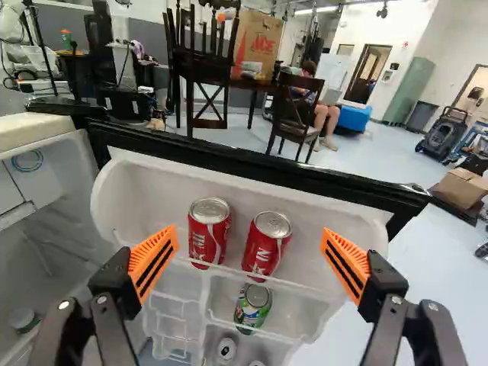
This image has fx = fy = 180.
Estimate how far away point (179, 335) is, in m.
0.46
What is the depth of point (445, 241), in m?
1.45
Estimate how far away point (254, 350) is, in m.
0.55
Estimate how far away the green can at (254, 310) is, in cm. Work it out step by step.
Real size ~ 6.0 cm
Opposite edges: (236, 305), (268, 314)
Size in pixels = sqrt((268 - 236)**2 + (314 - 305)**2) = 33 px
Depth = focal length * real size / size in pixels = 180 * 6.0 / 33 = 32.7 cm
